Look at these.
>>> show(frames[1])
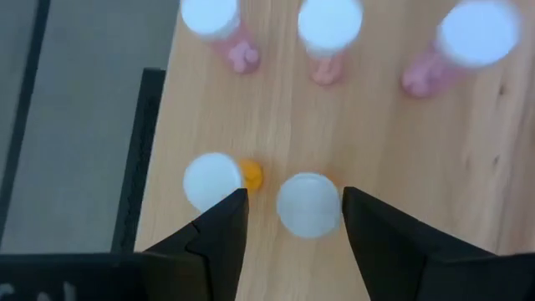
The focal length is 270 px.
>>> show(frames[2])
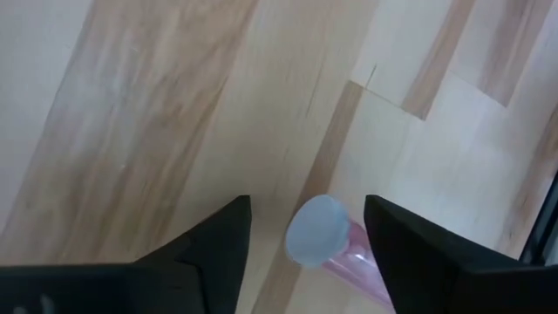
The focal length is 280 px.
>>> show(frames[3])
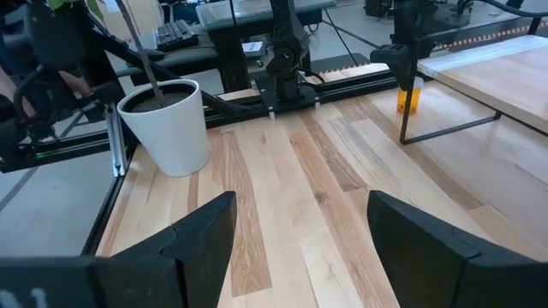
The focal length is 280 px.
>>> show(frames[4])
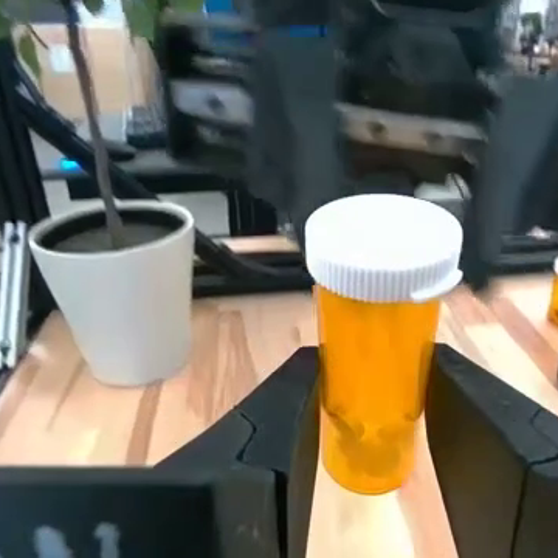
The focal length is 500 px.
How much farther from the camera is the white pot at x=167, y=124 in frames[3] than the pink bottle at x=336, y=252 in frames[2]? 314 millimetres
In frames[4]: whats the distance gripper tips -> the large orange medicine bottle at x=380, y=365 about 19 millimetres
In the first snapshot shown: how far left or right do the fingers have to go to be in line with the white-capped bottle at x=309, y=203 5 millimetres to the right
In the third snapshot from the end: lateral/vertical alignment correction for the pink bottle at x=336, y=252 13 millimetres to the right, 23 millimetres down
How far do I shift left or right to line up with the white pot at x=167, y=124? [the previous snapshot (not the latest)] 183 millimetres to the left
